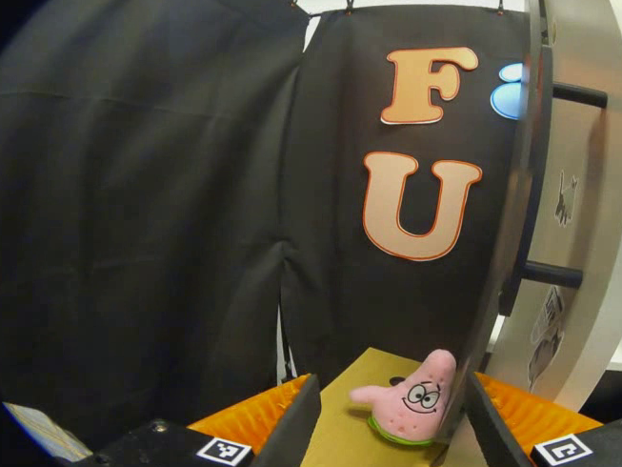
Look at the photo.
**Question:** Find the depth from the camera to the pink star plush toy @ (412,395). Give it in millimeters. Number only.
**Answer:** 425

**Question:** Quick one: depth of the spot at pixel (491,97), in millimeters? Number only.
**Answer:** 631

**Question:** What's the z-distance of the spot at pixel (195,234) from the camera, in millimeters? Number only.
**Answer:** 683

